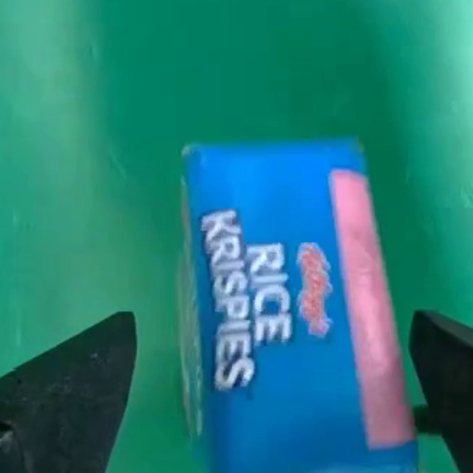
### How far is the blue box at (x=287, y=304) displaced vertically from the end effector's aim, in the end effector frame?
About 0.6 inches up.

